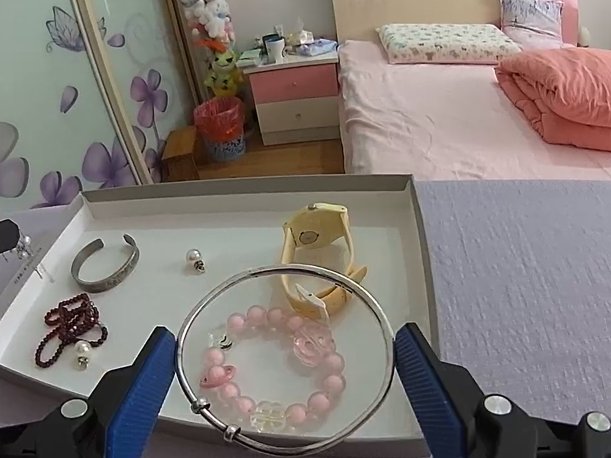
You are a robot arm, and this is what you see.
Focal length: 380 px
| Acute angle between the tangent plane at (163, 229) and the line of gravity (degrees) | 83° |
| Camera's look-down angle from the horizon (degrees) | 39° |
